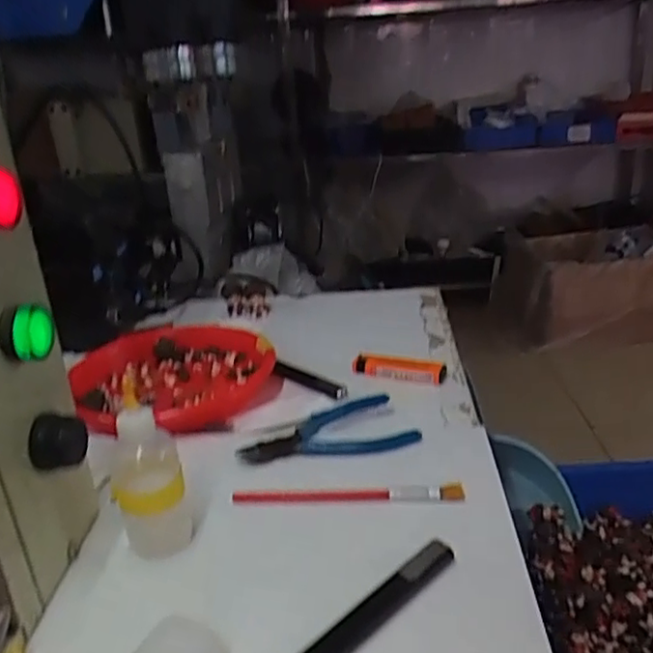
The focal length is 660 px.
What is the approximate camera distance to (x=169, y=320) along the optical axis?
665 mm

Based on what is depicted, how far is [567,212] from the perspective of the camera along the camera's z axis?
249.2 cm

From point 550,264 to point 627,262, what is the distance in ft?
0.728

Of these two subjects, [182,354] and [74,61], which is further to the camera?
[74,61]

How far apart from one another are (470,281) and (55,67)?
6.677 ft

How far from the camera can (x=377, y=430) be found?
478mm

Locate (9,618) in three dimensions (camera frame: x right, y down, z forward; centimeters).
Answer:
(-15.3, 14.1, 31.8)

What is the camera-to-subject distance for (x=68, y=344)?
657mm

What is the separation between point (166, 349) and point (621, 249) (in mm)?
1944

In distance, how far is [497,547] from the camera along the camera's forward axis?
1.234ft

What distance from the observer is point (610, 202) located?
8.434 feet

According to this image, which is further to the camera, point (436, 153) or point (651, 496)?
point (436, 153)

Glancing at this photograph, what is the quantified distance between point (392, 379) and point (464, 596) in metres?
0.240

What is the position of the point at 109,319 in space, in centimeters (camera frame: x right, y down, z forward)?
(-21.4, -0.7, 65.2)

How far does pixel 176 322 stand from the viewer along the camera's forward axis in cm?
67.1

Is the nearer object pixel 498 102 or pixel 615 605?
pixel 615 605

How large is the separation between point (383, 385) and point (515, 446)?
1.246 ft

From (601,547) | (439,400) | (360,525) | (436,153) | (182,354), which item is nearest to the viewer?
(360,525)

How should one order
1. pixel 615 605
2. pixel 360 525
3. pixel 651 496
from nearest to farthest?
pixel 360 525 → pixel 615 605 → pixel 651 496

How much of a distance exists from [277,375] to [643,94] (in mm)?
1935

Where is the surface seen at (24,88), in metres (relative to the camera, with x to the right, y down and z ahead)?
(-0.363, -0.287, 0.795)

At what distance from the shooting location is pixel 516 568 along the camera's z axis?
362 millimetres

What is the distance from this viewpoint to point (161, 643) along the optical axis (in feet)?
0.990
